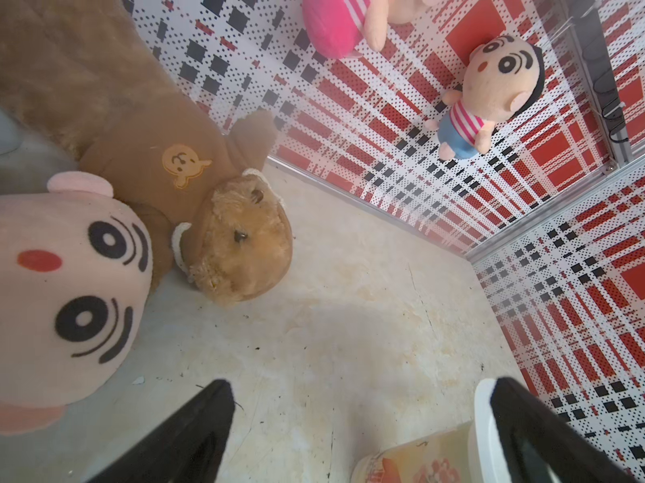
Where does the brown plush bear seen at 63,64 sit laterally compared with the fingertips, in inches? Lining my fingers up with the brown plush bear seen at 63,64 takes a sideways move of 8.7 inches to the left.
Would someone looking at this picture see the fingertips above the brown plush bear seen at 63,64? No.
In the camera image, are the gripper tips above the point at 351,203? No.
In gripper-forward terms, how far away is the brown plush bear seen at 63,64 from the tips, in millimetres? Measured along the approach axis, the fingertips are short of the brown plush bear seen at 63,64 by 171 millimetres.
